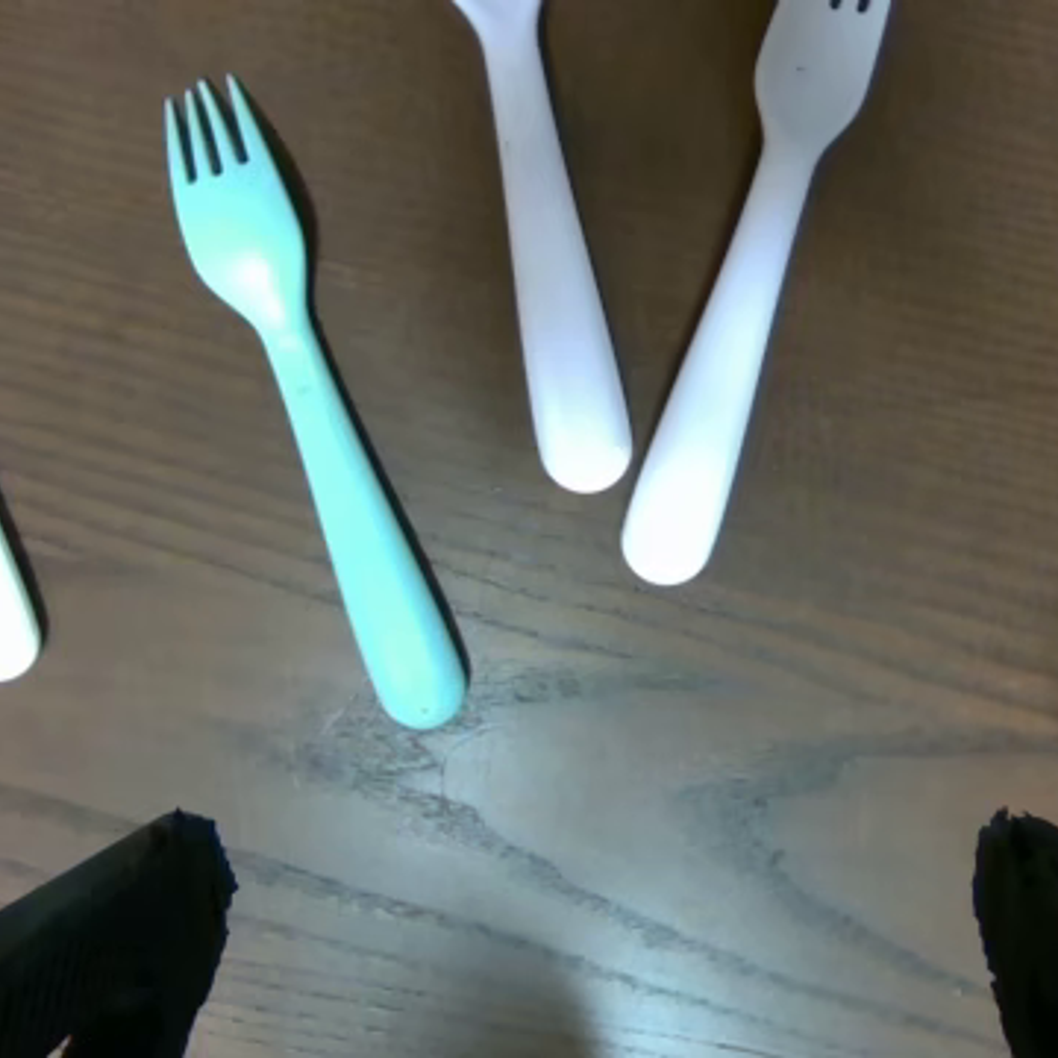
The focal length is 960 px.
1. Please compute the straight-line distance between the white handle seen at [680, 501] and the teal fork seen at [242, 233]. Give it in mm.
117 millimetres
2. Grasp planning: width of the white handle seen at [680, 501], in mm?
17 millimetres
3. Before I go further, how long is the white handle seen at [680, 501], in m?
0.105 metres
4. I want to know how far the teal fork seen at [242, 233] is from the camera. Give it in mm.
213 millimetres
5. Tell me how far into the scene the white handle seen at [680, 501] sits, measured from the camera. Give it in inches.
9.0 inches
